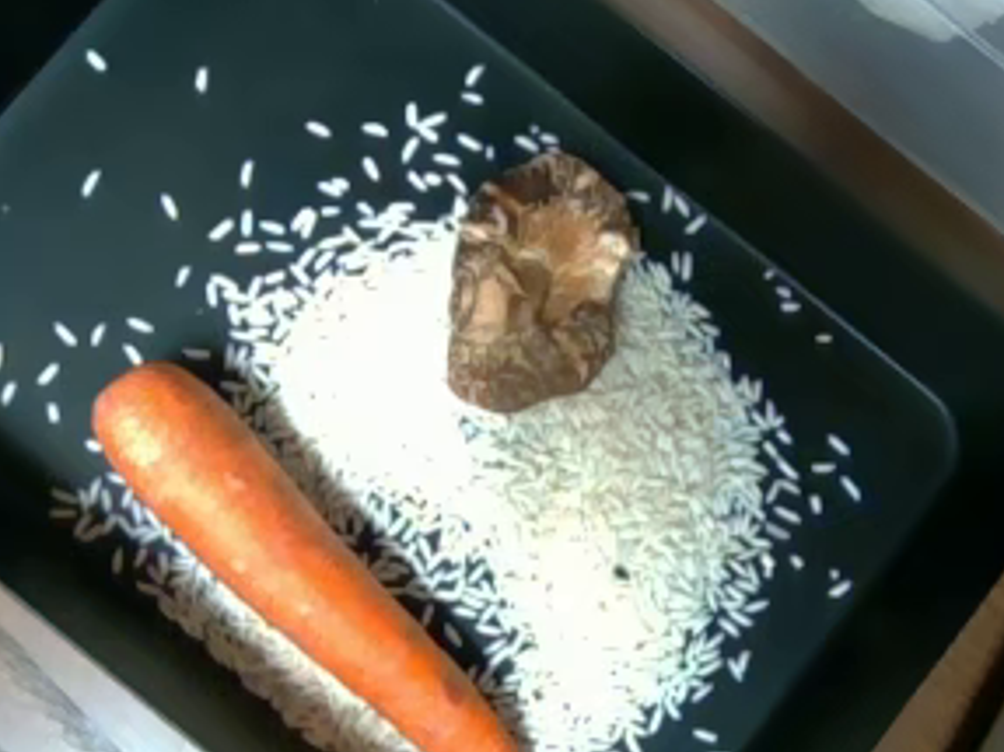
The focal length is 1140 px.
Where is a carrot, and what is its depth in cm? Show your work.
Position in the image: (190, 459)
Opposite edges: (278, 625), (355, 559)
Size in the image = √((355 − 278)² + (625 − 559)²) = 101 px
Real size ≈ 2.3 cm
Depth = focal length × real size ÷ size in the image = 1140 × 2.3 ÷ 101 = 26.0 cm
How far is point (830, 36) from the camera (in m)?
0.284
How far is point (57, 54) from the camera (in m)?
0.290
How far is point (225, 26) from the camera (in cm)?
29.4
